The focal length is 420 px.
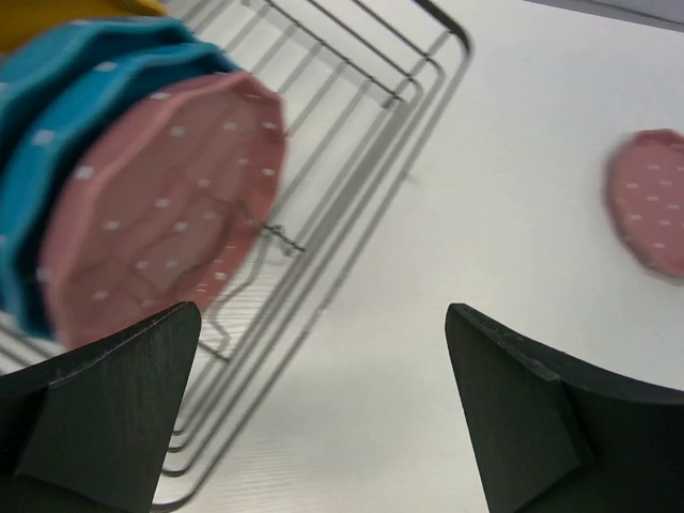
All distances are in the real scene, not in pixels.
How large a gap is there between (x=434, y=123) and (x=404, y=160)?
6.2 centimetres

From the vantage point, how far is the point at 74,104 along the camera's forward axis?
0.167m

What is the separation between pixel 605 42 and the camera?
1.828ft

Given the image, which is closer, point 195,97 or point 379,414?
point 195,97

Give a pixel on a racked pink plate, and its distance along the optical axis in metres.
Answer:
(160, 224), 0.217 metres

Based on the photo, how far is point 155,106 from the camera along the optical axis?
0.585 feet

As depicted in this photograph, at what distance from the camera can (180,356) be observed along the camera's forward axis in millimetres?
132

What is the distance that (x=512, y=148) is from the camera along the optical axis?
473 mm

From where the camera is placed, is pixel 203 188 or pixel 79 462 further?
pixel 203 188

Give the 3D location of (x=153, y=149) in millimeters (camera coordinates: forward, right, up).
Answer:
(180, -80, 50)

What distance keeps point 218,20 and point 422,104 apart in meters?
0.222

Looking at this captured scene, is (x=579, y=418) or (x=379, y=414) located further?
(x=379, y=414)

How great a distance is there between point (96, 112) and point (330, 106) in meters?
0.280

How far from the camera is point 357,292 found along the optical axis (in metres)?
0.386

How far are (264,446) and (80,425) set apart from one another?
0.280m

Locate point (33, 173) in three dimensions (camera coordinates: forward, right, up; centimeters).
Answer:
(16.1, -11.8, 3.5)

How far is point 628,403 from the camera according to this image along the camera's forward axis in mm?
58

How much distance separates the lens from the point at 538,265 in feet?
1.472
